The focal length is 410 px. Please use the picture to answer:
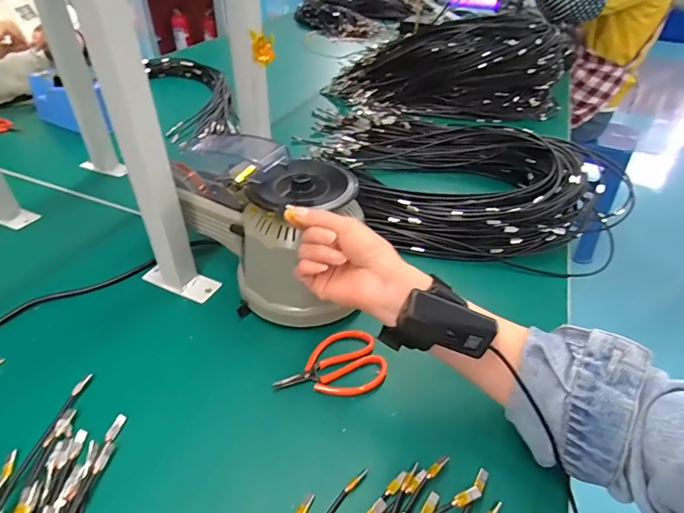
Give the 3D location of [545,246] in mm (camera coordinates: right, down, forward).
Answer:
(288, -14, 592)

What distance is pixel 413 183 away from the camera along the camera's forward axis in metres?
0.784

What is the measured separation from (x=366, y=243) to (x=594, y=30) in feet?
4.380

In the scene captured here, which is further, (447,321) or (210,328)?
(210,328)

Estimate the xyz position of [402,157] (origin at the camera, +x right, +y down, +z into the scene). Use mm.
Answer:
(118, -193, 813)

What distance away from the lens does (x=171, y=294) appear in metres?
0.510

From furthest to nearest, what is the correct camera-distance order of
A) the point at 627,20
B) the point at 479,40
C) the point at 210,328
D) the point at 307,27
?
the point at 307,27
the point at 627,20
the point at 479,40
the point at 210,328

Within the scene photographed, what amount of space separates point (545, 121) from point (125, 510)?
43.29 inches

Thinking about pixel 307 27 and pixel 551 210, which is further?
pixel 307 27

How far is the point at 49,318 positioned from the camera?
47.0 cm

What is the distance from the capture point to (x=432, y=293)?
1.020ft

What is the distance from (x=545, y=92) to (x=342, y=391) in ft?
3.293

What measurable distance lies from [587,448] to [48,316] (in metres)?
0.551

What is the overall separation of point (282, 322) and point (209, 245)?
16.2cm

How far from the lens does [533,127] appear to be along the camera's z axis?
0.992 meters

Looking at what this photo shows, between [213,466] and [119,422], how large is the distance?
95 mm

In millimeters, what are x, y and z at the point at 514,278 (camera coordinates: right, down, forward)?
(237, 31, 575)

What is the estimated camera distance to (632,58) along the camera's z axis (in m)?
1.490

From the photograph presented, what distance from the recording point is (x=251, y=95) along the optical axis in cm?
53.2

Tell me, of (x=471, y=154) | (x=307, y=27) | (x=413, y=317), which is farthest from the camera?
(x=307, y=27)

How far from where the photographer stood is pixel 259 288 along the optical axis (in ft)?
1.587

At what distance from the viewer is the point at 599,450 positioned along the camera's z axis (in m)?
0.306

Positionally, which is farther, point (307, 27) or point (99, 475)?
point (307, 27)
